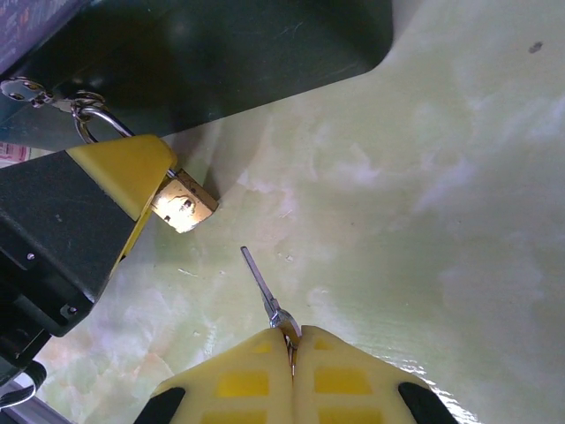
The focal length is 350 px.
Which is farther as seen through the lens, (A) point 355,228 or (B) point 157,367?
(B) point 157,367

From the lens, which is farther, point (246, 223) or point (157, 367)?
point (157, 367)

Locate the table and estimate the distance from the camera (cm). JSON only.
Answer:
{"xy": [424, 177], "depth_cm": 11.8}

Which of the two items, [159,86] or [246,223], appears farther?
[246,223]

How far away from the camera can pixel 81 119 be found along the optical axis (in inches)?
5.89

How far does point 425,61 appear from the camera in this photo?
0.119 meters

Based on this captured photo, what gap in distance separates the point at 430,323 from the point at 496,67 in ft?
0.277

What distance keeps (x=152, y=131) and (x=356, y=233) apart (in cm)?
13.2

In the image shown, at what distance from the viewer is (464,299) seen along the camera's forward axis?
0.108m

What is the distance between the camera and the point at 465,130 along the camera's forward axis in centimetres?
11.0

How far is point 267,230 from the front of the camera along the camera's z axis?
0.157 m

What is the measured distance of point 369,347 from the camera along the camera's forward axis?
0.126 meters

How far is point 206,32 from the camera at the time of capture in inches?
4.03

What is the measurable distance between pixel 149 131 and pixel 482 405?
19.5cm

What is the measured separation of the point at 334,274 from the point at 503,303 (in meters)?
0.057

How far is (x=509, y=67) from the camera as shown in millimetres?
104

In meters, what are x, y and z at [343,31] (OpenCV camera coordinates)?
(0.018, -0.057, 0.107)

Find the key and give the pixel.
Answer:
(260,283)

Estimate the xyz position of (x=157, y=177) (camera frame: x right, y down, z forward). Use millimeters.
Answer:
(-53, -15, 144)

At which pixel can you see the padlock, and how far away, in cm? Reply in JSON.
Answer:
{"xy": [184, 205], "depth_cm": 16.7}
